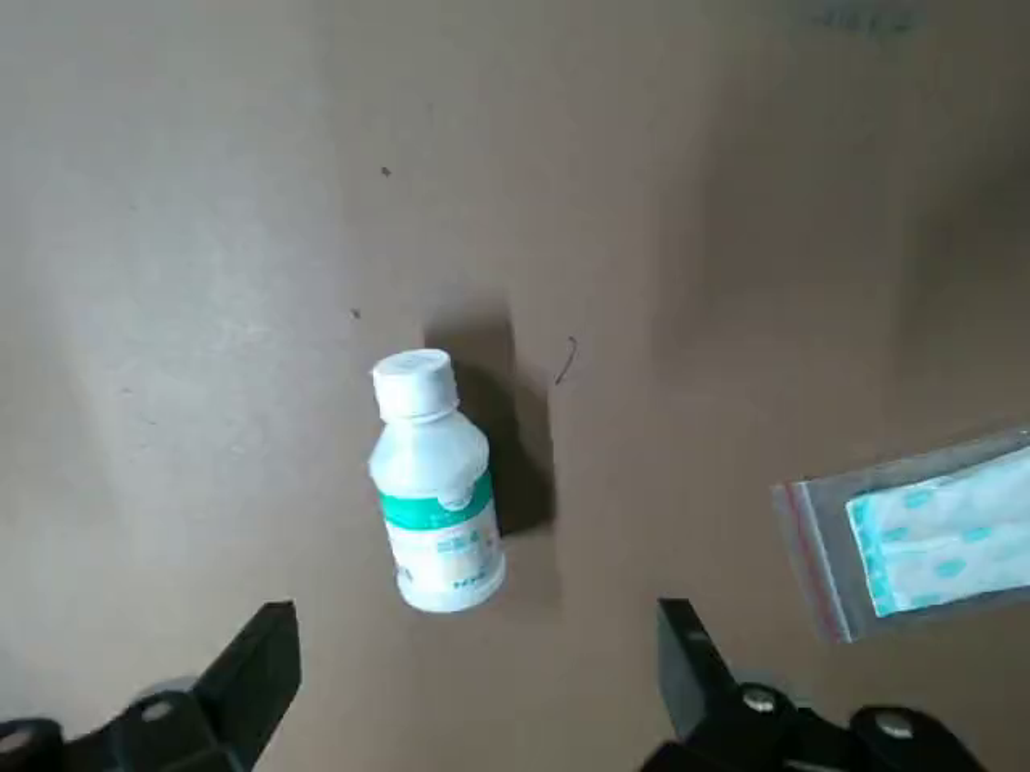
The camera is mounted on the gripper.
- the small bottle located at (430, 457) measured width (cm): 4.1
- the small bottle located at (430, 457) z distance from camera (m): 0.226
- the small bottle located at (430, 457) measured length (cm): 10.3
